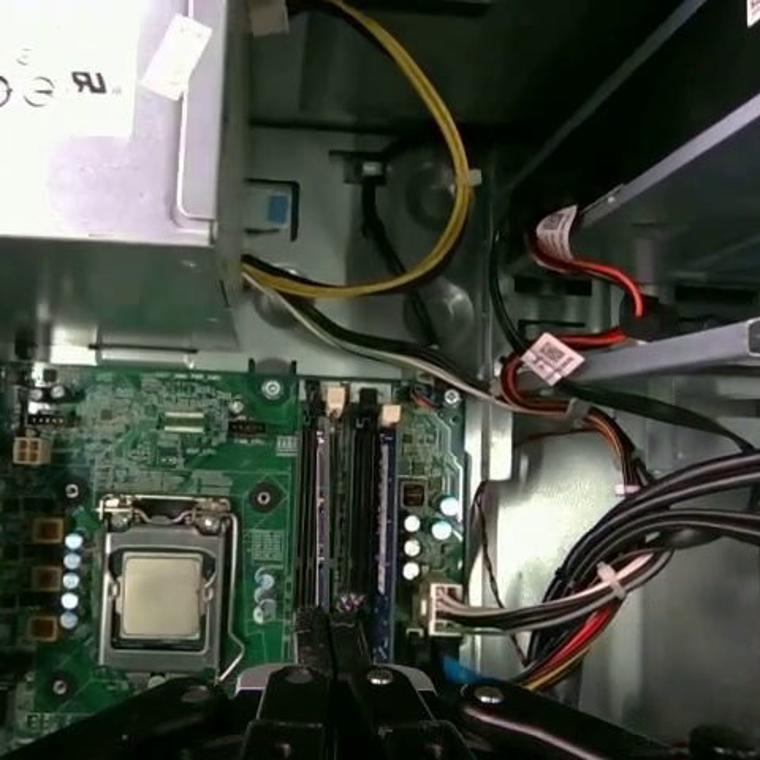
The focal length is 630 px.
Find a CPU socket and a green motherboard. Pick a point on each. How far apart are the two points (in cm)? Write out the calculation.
CPU socket: pixel (170, 545), depth ≈ 24.1 cm
Green motherboard: pixel (92, 534), depth ≈ 24.3 cm
Offset in the image plane ≈ 3.1 cm
Depth offset = 24.3 - 24.1 = 0.2 cm
Total distance = √(offset in the image plane² + depth offset²) = √(3.1² + 0.2²) = 3.1 cm
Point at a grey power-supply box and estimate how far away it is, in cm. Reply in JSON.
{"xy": [8, 173], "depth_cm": 11.1}
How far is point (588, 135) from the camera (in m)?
0.202
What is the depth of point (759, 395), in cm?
22.1
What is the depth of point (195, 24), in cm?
11.4
